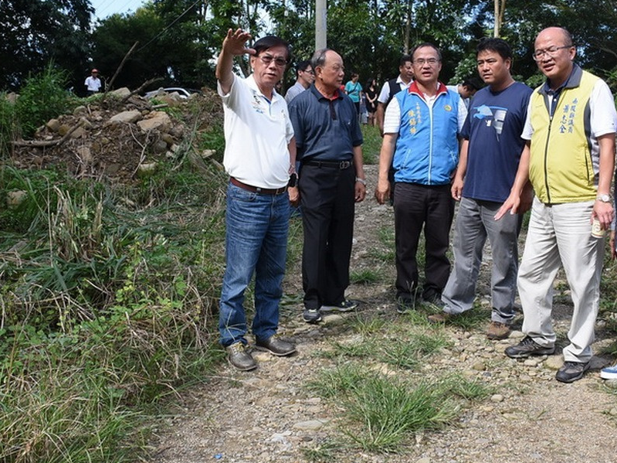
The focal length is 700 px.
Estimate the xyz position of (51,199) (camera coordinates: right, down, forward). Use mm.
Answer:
(-1956, -240, 5453)

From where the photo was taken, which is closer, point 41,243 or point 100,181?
point 41,243

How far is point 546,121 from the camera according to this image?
12.4 feet

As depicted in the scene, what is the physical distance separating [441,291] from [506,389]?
4.44 feet

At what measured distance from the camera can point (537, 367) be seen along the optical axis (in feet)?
13.1

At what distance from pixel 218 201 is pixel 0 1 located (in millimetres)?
17452

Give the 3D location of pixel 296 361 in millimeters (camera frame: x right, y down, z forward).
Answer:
(-68, 772, 4175)

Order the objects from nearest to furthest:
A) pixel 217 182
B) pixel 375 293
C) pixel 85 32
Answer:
1. pixel 375 293
2. pixel 217 182
3. pixel 85 32

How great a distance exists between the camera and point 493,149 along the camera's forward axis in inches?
169

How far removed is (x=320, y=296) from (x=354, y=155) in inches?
39.2

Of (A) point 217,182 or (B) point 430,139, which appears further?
(A) point 217,182

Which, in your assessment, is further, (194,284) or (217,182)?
(217,182)

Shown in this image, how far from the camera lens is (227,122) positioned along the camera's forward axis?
389 centimetres

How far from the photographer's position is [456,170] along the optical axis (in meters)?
4.65

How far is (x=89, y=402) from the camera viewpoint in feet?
10.4

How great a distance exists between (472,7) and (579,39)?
421 cm

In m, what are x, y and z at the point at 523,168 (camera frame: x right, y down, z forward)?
(1.25, -0.36, 4.04)

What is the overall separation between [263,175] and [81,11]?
21127 mm

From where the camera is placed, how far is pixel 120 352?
12.1ft

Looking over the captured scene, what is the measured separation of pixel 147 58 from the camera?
92.6ft

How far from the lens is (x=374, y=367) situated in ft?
13.1

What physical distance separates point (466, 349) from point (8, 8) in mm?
20687

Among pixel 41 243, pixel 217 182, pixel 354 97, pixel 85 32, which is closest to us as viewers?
pixel 41 243
